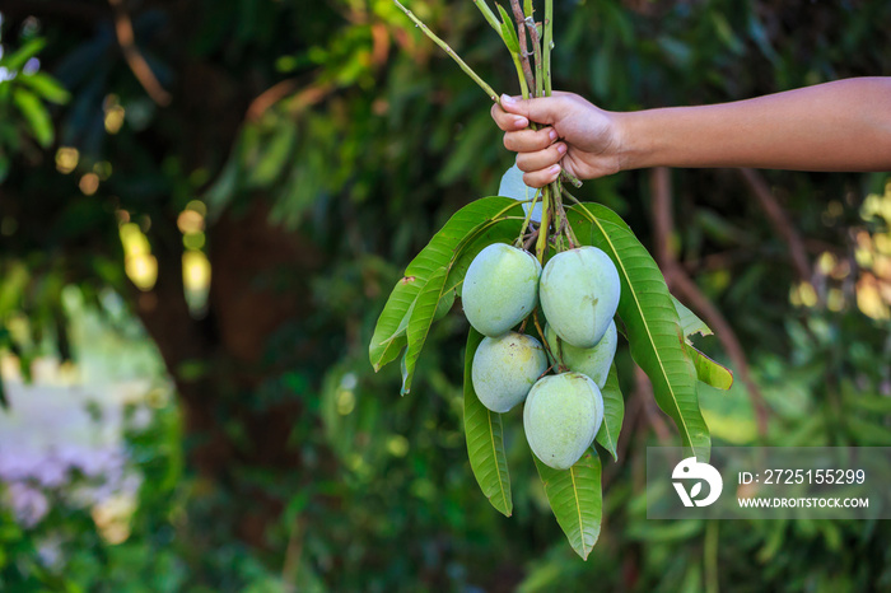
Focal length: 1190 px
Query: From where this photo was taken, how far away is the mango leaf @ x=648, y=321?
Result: 104.4 centimetres.
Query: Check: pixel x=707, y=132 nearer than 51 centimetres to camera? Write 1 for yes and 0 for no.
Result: 0
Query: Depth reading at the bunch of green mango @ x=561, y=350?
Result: 105.2 centimetres.
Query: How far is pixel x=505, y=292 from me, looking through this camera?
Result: 99.1 centimetres.
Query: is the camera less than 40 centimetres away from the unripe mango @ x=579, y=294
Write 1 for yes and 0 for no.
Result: 0
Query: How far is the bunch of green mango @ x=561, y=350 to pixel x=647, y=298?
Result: 8.7 centimetres.
